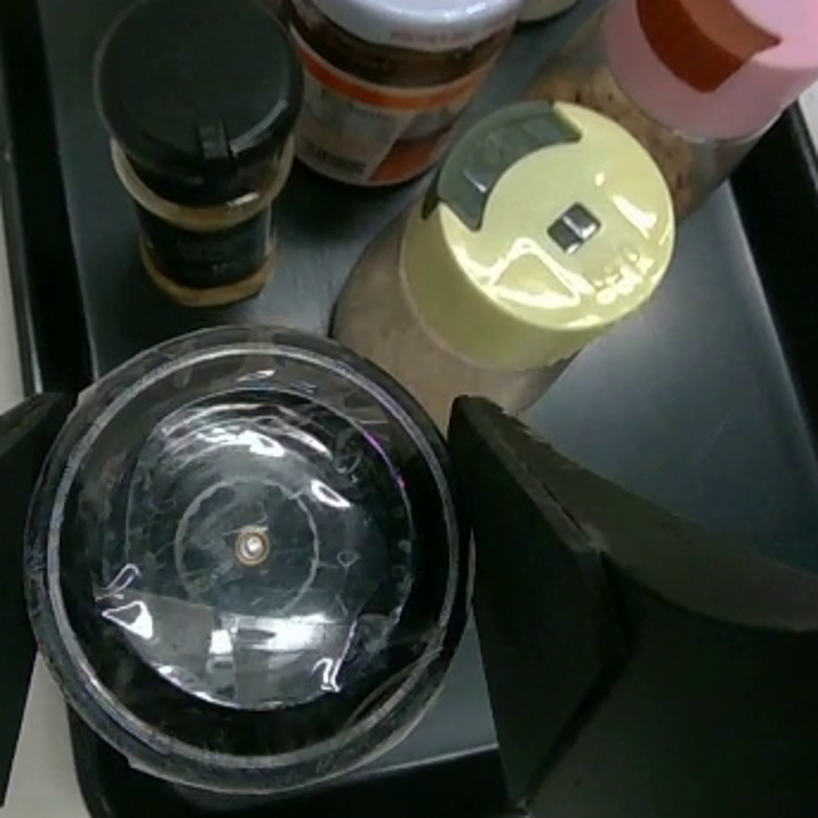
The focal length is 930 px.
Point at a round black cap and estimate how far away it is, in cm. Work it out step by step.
Location: (198, 70)
Endpoints: (123, 14), (269, 160)
Size in the image = √((269 - 123)² + (160 - 14)²) = 206 px
True size ≈ 4.1 cm
Depth = focal length · true size / size in the image = 930 · 4.1 / 206 = 18.5 cm
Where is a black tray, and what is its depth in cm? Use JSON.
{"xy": [743, 403], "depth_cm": 28.2}
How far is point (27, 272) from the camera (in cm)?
25.2
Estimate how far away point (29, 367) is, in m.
0.245
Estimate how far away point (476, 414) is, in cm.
13.2
